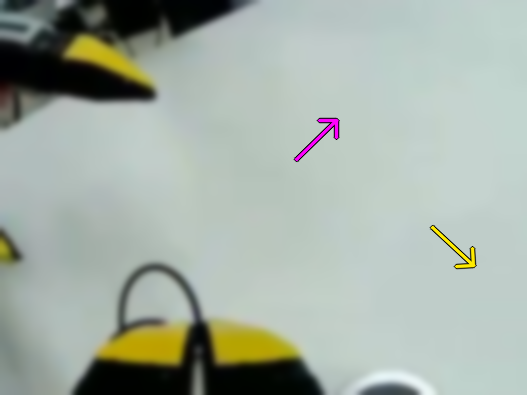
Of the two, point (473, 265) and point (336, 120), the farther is point (336, 120).
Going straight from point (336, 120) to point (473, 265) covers 14.2 cm.
